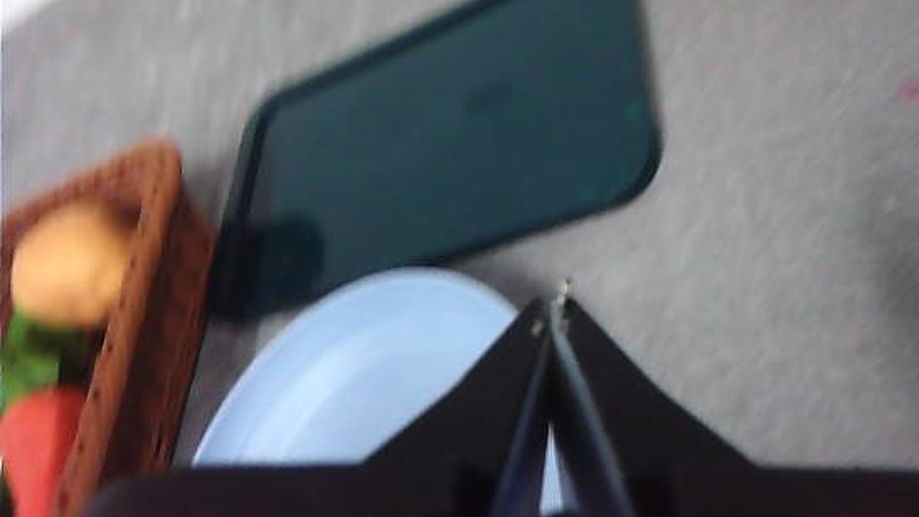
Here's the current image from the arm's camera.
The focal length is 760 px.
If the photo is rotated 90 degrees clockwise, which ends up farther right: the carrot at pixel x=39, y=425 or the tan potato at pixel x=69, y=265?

the tan potato

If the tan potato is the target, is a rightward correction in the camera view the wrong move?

yes

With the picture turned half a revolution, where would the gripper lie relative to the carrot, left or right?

left

